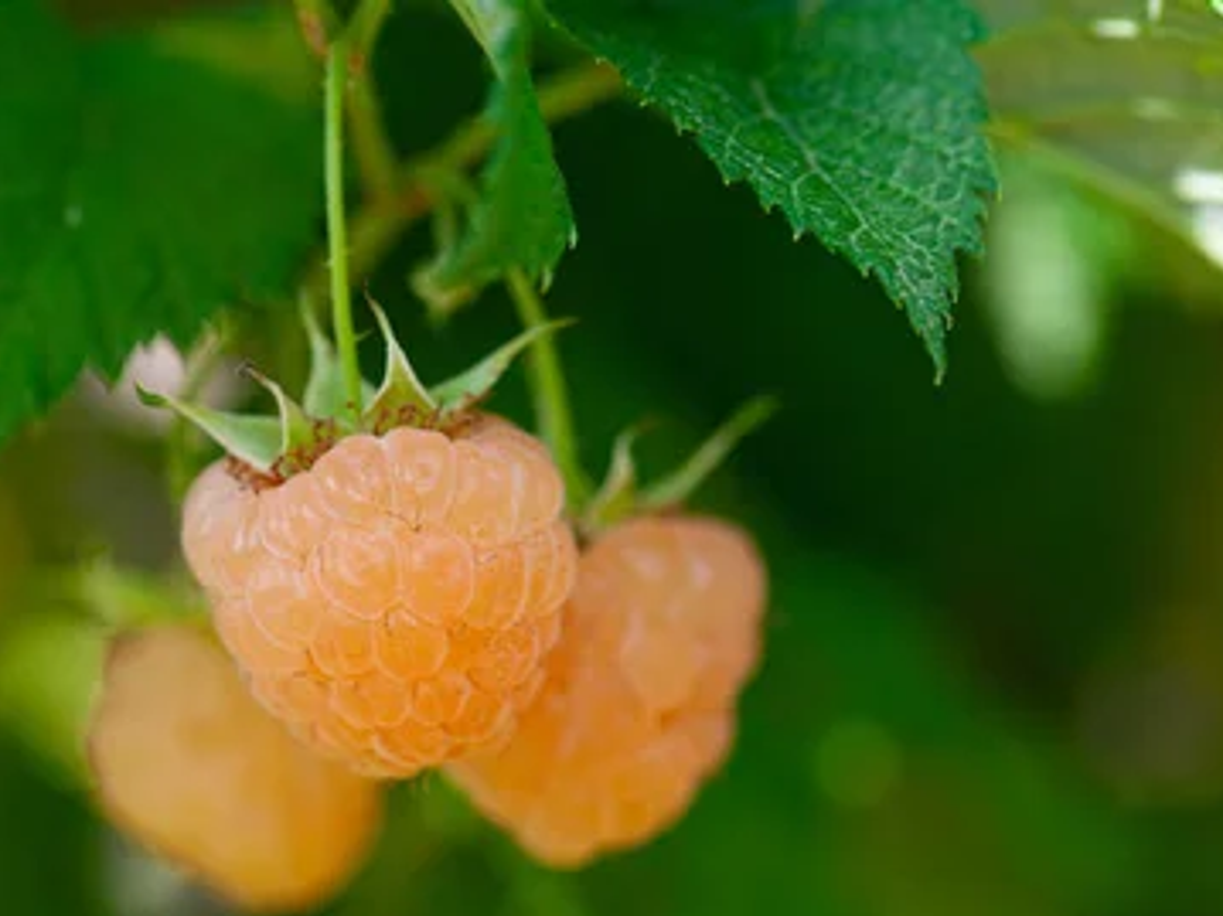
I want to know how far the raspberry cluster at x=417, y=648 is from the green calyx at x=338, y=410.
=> 1.5 cm
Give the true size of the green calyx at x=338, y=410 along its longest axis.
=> 2.3 cm
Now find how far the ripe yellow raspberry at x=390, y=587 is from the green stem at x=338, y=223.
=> 1.9 cm
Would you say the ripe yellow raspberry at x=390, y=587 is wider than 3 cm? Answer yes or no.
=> no
